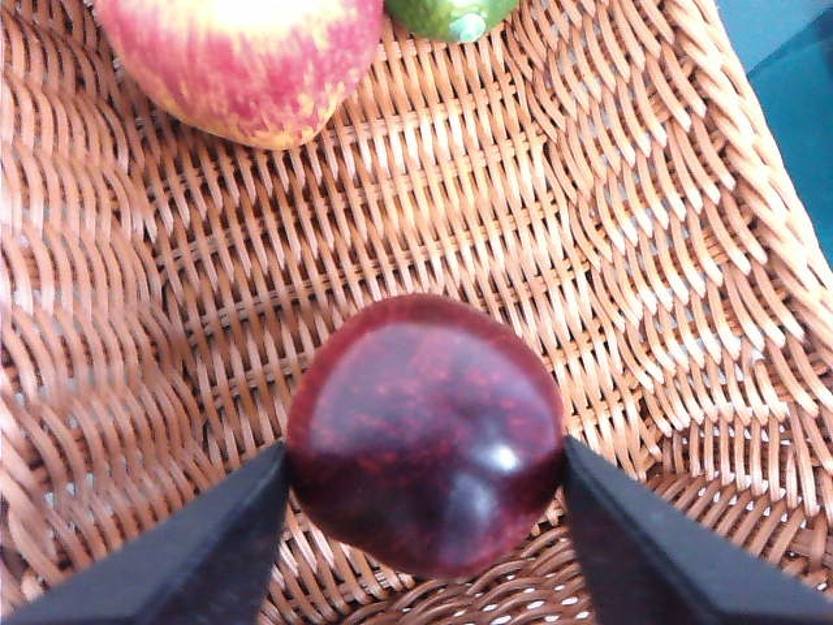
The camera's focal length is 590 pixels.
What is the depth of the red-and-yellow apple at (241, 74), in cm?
14.4
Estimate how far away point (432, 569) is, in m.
0.12
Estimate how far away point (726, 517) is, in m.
0.16
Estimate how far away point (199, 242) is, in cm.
18.0
